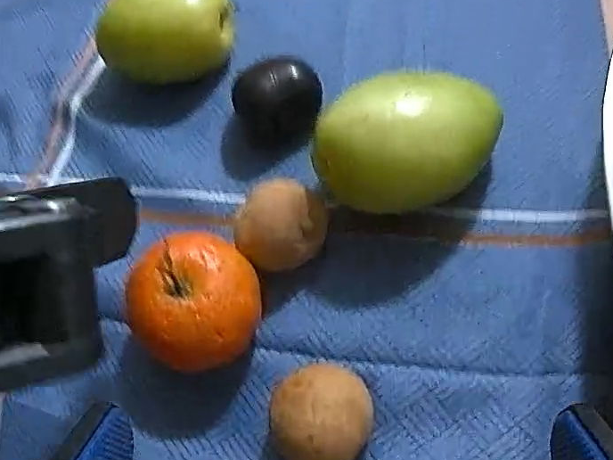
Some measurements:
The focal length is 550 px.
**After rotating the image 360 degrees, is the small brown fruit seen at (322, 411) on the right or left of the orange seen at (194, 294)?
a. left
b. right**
b

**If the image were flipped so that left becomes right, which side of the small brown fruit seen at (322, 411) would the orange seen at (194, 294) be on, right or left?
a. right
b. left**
a

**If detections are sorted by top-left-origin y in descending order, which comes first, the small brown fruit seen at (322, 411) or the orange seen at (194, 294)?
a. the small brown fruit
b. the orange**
a

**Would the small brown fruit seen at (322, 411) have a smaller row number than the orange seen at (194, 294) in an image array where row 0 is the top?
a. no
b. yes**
a

